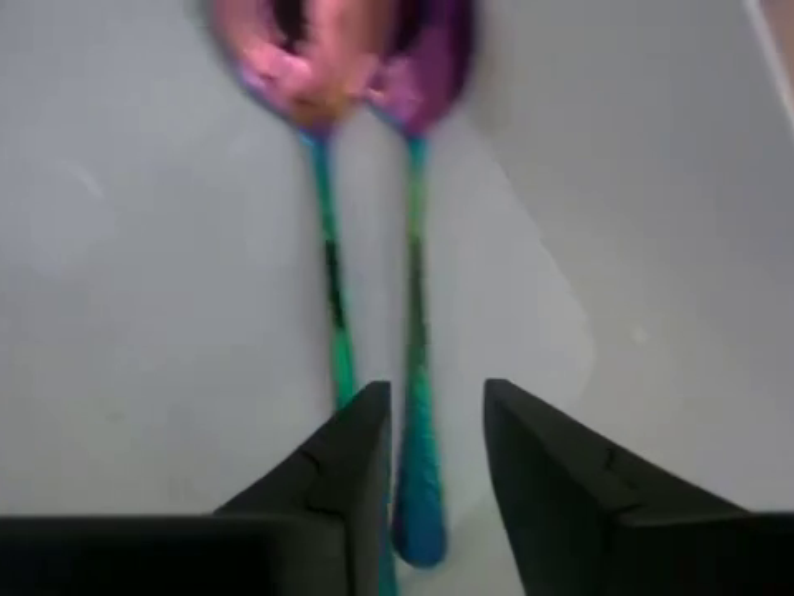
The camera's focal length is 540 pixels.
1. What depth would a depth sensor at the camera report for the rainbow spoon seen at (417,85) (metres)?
0.131 meters.
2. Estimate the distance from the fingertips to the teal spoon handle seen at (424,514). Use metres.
0.067 meters.
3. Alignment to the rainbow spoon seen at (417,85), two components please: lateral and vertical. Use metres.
0.002 meters left, 0.061 meters up.
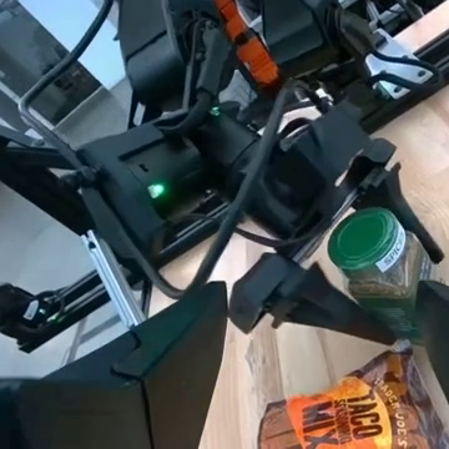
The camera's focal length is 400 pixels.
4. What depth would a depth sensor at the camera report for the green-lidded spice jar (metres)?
0.220 meters.
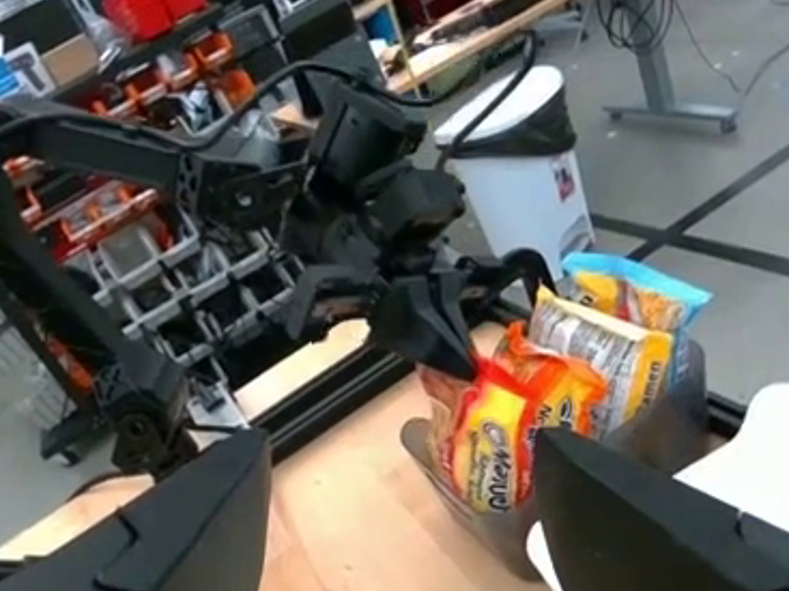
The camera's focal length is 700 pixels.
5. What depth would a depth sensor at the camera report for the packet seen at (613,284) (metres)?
0.502 meters.
